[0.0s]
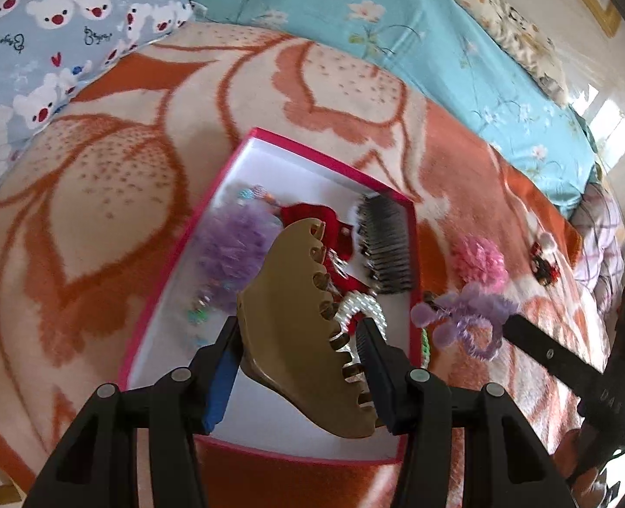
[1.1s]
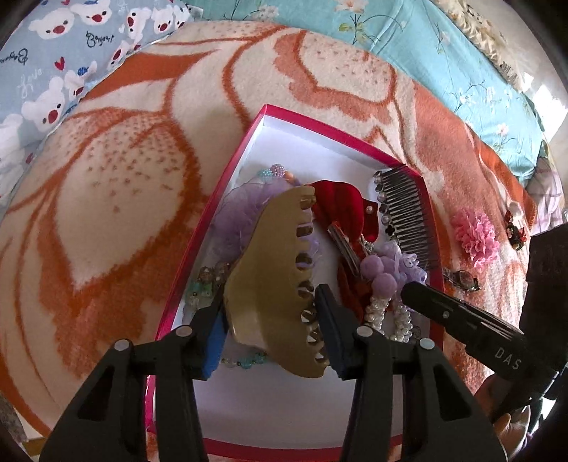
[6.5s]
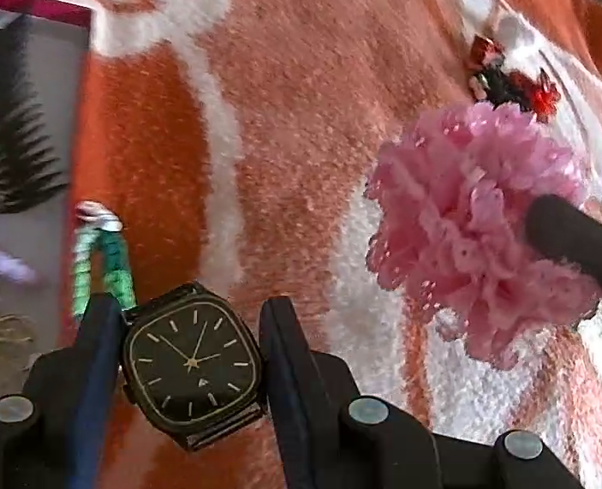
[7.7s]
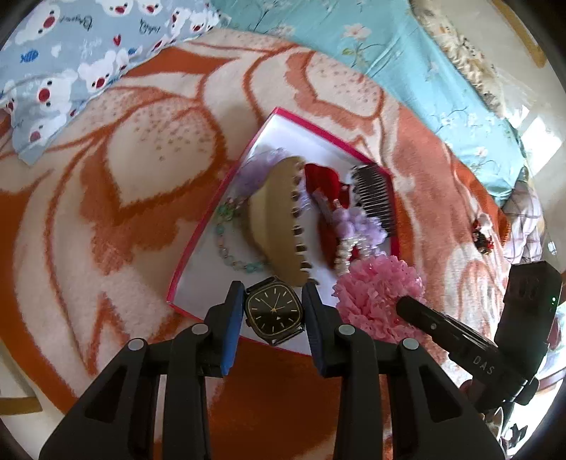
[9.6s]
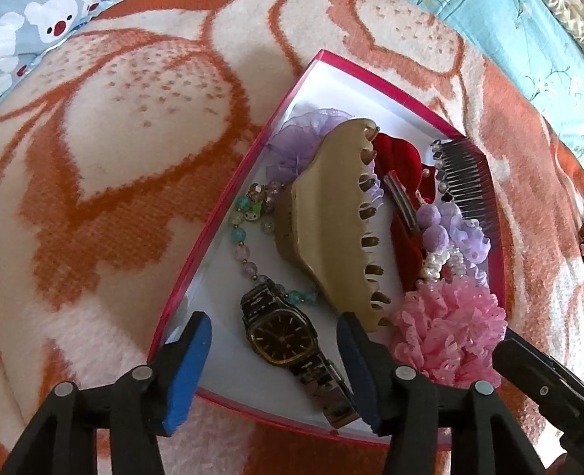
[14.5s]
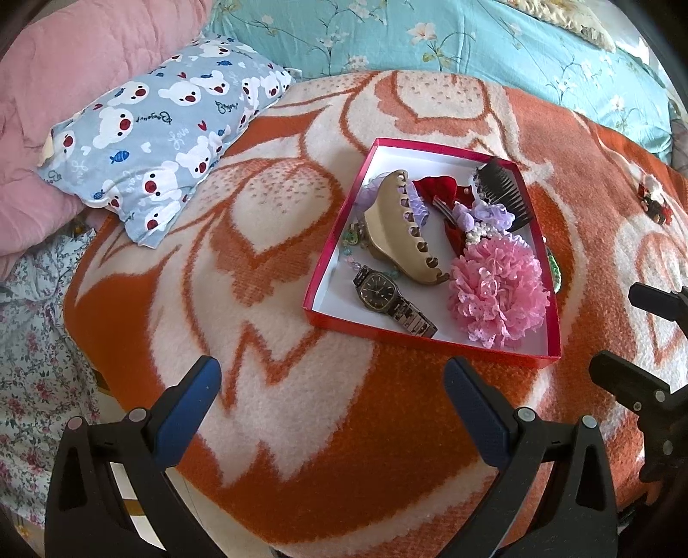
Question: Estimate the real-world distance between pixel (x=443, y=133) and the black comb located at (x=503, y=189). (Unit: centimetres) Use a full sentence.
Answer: From pixel (x=443, y=133) to the black comb located at (x=503, y=189) it is 19.2 cm.

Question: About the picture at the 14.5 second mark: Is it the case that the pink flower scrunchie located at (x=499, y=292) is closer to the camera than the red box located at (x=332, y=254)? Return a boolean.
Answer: True

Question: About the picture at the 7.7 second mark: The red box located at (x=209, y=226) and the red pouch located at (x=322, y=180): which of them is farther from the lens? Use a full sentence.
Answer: From the camera's viewpoint, the farther of the red box located at (x=209, y=226) and the red pouch located at (x=322, y=180) is the red pouch.

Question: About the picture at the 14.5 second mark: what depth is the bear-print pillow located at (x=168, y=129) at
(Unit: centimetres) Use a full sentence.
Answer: The bear-print pillow located at (x=168, y=129) is at a depth of 30.0 cm.

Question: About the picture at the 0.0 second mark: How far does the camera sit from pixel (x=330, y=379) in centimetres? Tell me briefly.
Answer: Pixel (x=330, y=379) sits 10.6 cm from the camera.

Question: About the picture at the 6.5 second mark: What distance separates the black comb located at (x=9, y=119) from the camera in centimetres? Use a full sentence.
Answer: Measured from the camera, the black comb located at (x=9, y=119) is 21.3 cm away.

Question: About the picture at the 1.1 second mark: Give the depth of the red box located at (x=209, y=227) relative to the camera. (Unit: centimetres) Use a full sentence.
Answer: From where the picture was taken, the red box located at (x=209, y=227) is about 14.1 cm away.

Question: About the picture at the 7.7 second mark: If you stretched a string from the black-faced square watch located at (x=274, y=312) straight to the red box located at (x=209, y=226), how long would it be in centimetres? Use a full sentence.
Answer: The segment joining the black-faced square watch located at (x=274, y=312) and the red box located at (x=209, y=226) has a length of 10.4 cm.

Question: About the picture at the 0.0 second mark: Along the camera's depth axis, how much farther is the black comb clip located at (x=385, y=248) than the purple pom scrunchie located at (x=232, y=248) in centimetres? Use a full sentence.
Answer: How much farther the black comb clip located at (x=385, y=248) is than the purple pom scrunchie located at (x=232, y=248) from the camera: 7.1 cm.

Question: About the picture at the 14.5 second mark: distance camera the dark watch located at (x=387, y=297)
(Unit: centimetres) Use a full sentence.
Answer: From the lens, the dark watch located at (x=387, y=297) is about 21.2 cm away.

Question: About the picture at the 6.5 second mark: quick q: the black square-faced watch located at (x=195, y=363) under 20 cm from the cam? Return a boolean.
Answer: True

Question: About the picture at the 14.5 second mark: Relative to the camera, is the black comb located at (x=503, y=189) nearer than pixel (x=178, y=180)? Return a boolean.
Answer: True

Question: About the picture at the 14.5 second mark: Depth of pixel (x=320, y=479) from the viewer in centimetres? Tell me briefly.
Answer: The image puts pixel (x=320, y=479) at a depth of 15.1 cm.

